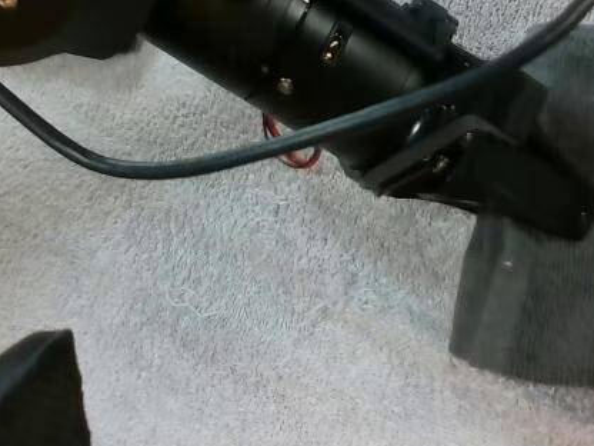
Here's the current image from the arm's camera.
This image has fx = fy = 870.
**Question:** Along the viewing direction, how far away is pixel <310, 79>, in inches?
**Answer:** 11 in.

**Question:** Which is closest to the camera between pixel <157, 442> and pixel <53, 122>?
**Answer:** Pixel <157, 442>.

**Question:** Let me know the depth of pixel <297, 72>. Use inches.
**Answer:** 11 in.

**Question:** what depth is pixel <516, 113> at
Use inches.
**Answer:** 12 in.

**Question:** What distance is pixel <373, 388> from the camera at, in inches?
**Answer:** 16 in.

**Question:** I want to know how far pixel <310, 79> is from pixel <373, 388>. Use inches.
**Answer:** 7 in.

